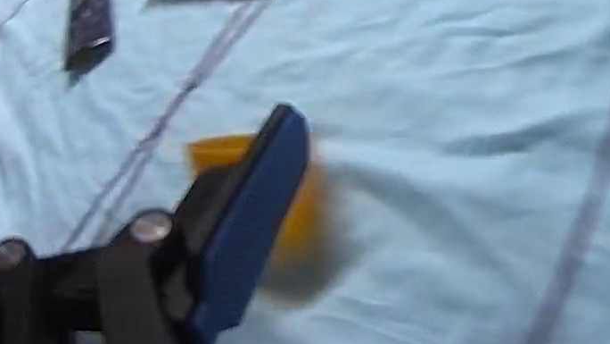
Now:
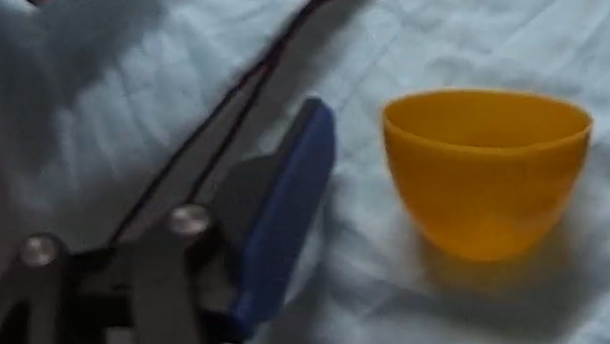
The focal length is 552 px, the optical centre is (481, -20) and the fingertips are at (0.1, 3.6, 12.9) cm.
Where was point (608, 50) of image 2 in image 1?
[367, 100]
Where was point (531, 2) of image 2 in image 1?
[321, 72]
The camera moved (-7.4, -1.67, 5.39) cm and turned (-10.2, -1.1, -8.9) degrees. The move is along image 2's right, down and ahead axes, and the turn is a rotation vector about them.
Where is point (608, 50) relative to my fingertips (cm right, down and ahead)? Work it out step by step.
In image 1: (367, 100)
Lens distortion: small
Corrected for the turn = (367, 100) rotated by (10.2, 1.1, 8.9) degrees = (371, -18)
Disparity in x = 371 - 608 = -237 px
Pixels from centre = 371 - 481 = -110 px
Depth = (focal length * move right - pixels from centre * move ahead) / disparity = (552 * (-7.4) - (-110) * 5.39) / (-237) = (-4084.8 - (-592.9)) / (-237) = -3491.9 / (-237) = 14.7 cm
Right of the camera = (x - centre x) * depth / focal length = (608 - 481) * 14.7 / 552 = 3.4 cm
Down from the camera = (y - centre y) * depth / focal length = (50 - (-20)) * 14.7 / 552 = 1.9 cm
Offset = (right, down, depth) - fingertips = (3.4, 1.9, 14.7) - (0.1, 3.6, 12.9) = (3.3, -1.7, 1.8) cm
Would closing now pinch that exact spot? no
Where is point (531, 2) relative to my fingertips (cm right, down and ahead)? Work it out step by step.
In image 1: (321, 72)
Lens distortion: small
Corrected for the turn = (321, 72) rotated by (10.2, 1.1, 8.9) degrees = (329, -52)
Disparity in x = 329 - 531 = -202 px
Pixels from centre = 329 - 481 = -152 px
Depth = (focal length * move right - pixels from centre * move ahead) / disparity = (552 * (-7.4) - (-152) * 5.39) / (-202) = (-4084.8 - (-819.28)) / (-202) = -3265.52 / (-202) = 16.2 cm
Right of the camera = (x - centre x) * depth / focal length = (531 - 481) * 16.2 / 552 = 1.5 cm
Down from the camera = (y - centre y) * depth / focal length = (2 - (-20)) * 16.2 / 552 = 0.6 cm
Offset = (right, down, depth) - fingertips = (1.5, 0.6, 16.2) - (0.1, 3.6, 12.9) = (1.4, -3.0, 3.3) cm
Would closing now pinch that exact spot? no
